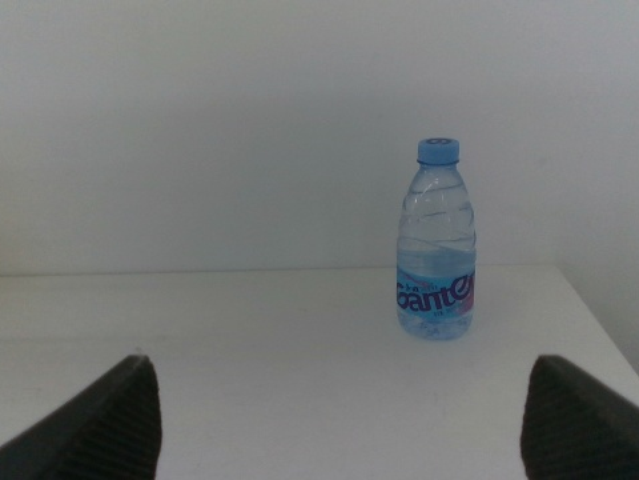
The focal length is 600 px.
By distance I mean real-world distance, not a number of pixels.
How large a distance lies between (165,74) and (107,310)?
0.768ft

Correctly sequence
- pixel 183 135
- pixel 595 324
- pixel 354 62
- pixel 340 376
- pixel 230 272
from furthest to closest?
1. pixel 230 272
2. pixel 183 135
3. pixel 354 62
4. pixel 595 324
5. pixel 340 376

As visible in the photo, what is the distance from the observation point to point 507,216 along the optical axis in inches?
24.45

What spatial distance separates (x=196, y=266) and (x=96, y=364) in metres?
0.19

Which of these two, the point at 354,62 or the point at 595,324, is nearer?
the point at 595,324

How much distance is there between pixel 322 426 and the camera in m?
0.42

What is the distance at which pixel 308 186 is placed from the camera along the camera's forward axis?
0.62m

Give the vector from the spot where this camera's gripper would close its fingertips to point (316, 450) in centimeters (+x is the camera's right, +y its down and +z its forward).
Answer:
(-0.7, 10.6, 27.7)

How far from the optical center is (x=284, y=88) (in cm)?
57.9

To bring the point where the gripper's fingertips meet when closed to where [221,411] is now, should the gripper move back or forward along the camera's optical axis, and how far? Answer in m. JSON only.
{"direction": "forward", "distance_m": 0.315}

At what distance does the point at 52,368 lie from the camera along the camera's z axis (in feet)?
1.61

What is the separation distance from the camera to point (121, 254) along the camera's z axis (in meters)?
0.66

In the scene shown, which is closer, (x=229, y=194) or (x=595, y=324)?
(x=595, y=324)

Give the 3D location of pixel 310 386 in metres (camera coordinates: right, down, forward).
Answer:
(-0.007, 0.111, 0.459)

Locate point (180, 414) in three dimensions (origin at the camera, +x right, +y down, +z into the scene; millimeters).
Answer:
(-100, 125, 432)

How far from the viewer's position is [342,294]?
0.60 meters

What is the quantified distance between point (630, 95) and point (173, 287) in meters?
0.48

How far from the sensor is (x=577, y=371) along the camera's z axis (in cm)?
10.7

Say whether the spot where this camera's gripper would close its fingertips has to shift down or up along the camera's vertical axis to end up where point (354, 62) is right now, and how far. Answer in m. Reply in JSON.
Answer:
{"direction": "up", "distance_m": 0.198}

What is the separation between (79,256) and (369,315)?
0.34 meters

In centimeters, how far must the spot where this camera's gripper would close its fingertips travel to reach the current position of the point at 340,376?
35.8

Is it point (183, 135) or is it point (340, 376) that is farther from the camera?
point (183, 135)

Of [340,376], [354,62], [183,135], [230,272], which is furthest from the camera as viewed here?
[230,272]

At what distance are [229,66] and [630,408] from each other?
53.3 centimetres

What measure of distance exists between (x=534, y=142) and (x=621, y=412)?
1.763 feet

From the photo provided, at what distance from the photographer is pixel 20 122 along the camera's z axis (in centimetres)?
60.6

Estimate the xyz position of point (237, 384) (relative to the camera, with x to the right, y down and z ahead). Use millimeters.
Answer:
(-63, 111, 463)
